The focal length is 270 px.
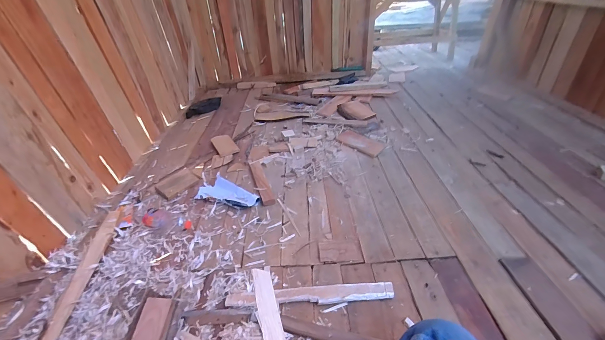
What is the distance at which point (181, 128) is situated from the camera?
1630 millimetres

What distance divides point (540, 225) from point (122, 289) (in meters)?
1.311

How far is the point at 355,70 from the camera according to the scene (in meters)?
2.163

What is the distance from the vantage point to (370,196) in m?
1.067

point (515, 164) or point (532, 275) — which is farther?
point (515, 164)

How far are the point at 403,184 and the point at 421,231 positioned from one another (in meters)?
0.247

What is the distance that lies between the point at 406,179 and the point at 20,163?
1268 millimetres

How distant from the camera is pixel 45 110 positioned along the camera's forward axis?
0.872 metres

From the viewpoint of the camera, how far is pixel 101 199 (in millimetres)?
1067

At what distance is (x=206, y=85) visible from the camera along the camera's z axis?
221.8 centimetres

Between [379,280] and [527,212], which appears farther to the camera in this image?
[527,212]

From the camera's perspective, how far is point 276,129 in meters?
1.551

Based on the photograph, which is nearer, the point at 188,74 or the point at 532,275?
the point at 532,275

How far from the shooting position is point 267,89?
2.054 m

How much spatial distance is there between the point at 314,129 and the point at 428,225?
2.566ft

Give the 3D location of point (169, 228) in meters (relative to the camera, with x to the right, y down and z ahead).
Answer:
(-0.471, 0.207, 0.971)

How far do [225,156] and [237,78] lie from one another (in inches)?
45.93

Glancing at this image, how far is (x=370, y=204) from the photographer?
1029mm

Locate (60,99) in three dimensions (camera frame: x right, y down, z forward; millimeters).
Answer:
(-816, -237, 927)

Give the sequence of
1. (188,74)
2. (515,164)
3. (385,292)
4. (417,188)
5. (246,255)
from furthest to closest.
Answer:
(188,74) → (515,164) → (417,188) → (246,255) → (385,292)

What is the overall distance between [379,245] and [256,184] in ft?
1.837

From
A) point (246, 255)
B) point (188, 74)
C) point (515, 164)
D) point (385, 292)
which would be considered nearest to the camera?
point (385, 292)

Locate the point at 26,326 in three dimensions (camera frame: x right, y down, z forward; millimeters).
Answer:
(-698, 395, 694)
